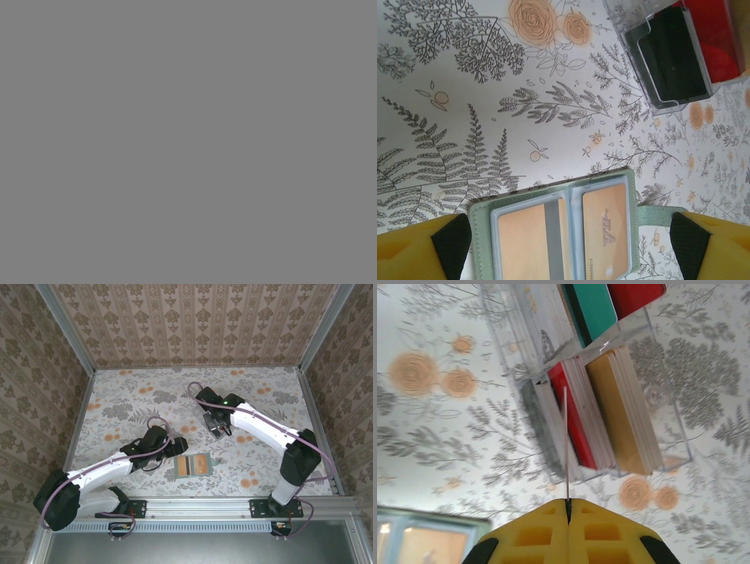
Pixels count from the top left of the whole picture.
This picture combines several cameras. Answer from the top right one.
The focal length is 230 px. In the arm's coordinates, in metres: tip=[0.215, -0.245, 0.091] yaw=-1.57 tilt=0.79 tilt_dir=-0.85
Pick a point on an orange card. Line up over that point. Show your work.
Orange card: at (610, 228)
Going straight down, the gripper lands at: (502, 194)
Error right in the picture ~ 0.097 m
Error up in the picture ~ -0.042 m
Picture right, in the arm's axes = (cos(yaw), sin(yaw)) = (cos(-1.57), sin(-1.57)) = (0.001, -1.000)
Picture up, in the arm's axes = (-sin(yaw), cos(yaw)) = (1.000, 0.001)
Move = error right * picture right + error up * picture up = 0.097 * (0.001, -1.000) + (-0.042) * (1.000, 0.001) = (-0.042, -0.097) m
New position = tip + move = (0.215, -0.245) + (-0.042, -0.097) = (0.173, -0.342) m
Length of the move = sqrt((-0.042)**2 + (-0.097)**2) = 0.106 m
Already lined up (within 0.02 m)? 0.106 >= 0.02, so no
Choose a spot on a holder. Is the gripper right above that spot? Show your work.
Holder: at (482, 216)
Going straight down, the gripper lands at: (502, 194)
Error right in the picture ~ -0.014 m
Error up in the picture ~ -0.012 m
Picture right, in the arm's axes = (cos(yaw), sin(yaw)) = (cos(-1.57), sin(-1.57)) = (0.001, -1.000)
Picture up, in the arm's axes = (-sin(yaw), cos(yaw)) = (1.000, 0.001)
Move = error right * picture right + error up * picture up = -0.014 * (0.001, -1.000) + (-0.012) * (1.000, 0.001) = (-0.012, 0.014) m
New position = tip + move = (0.215, -0.245) + (-0.012, 0.014) = (0.203, -0.231) m
Length of the move = sqrt((-0.012)**2 + 0.014**2) = 0.018 m
Lined up (within 0.02 m)? 0.018 < 0.02, so yes
